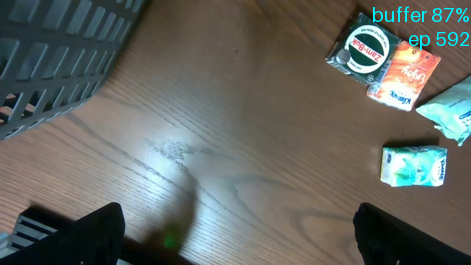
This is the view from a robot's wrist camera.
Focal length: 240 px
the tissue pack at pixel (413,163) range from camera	32cm
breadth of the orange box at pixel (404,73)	5cm
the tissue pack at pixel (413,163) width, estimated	5cm
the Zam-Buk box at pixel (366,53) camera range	29cm
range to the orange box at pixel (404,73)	29cm
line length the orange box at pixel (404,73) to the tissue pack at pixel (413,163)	12cm
